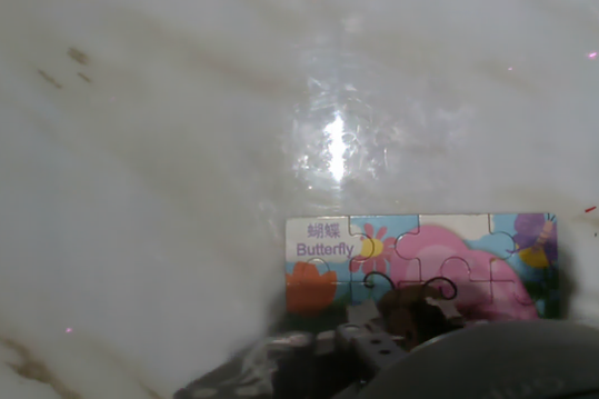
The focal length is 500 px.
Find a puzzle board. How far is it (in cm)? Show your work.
Position in the image: (492, 250)
Opposite edges: (286, 269), (558, 266)
Span in pixels = √((558 − 286)² + (269 − 266)²) = 272 px
Physical span ≈ 12.1 cm
Distance from the camera = focal length × physical span ÷ span in pixels = 500 × 12.1 ÷ 272 = 22.2 cm
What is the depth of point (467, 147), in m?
0.23
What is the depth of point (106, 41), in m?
0.23
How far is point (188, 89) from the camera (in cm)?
23.2
